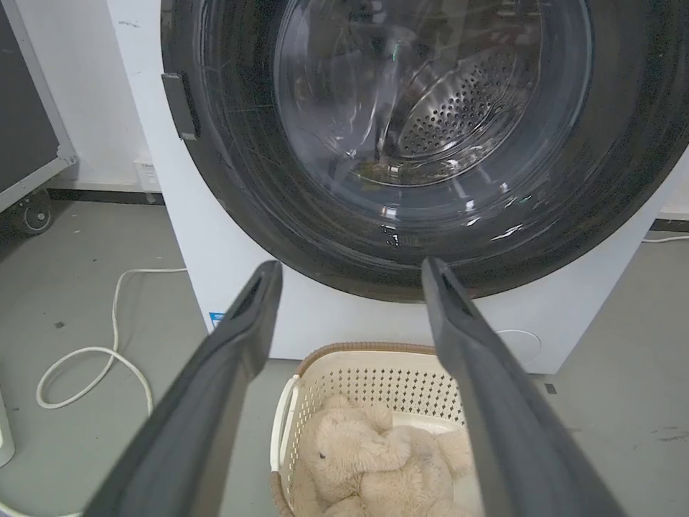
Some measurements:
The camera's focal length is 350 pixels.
(1) In this photo, does point 346,281 lie less than 80 centimetres from the point the shot was taken from? Reply YES or NO.
Solution: YES
(2) Point 92,133 further away than the washing machine door at 636,179? Reply YES or NO.
Solution: YES
